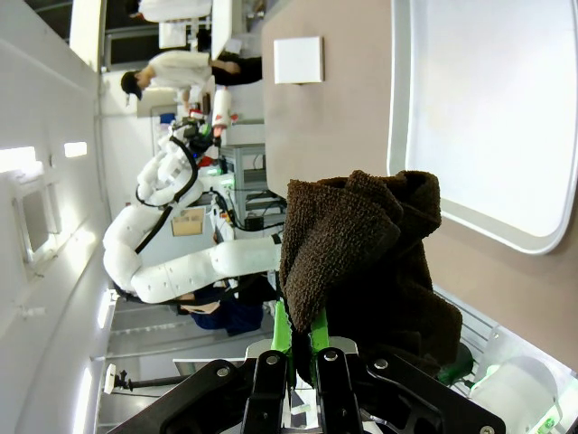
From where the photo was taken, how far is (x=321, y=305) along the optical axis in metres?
0.116

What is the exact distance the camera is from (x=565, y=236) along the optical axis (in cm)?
25.0

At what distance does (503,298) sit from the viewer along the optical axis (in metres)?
0.335

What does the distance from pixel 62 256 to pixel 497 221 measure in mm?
3908

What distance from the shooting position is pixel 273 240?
3.429 ft

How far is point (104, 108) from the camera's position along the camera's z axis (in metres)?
5.267

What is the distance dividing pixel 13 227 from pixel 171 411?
2.909 metres

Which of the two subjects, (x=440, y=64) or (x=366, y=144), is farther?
(x=366, y=144)

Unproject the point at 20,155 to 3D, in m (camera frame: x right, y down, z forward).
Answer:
(-2.384, -0.607, 2.189)

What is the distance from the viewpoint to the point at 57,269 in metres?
2.838

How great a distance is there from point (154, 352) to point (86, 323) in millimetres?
1004

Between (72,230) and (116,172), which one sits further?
(116,172)

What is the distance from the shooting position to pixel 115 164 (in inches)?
219.08

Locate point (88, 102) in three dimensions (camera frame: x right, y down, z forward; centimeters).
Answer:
(-331.8, -199.5, 450.0)

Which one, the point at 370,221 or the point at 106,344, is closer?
the point at 370,221

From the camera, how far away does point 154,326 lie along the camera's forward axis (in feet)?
14.444

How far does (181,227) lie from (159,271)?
2.526 m

